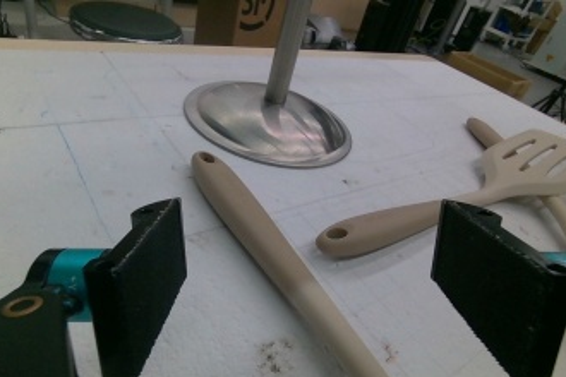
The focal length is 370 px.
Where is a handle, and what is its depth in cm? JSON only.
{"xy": [230, 197], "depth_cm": 20.8}
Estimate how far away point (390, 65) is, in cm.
57.5
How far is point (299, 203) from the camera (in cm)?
24.6
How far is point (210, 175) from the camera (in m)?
0.221
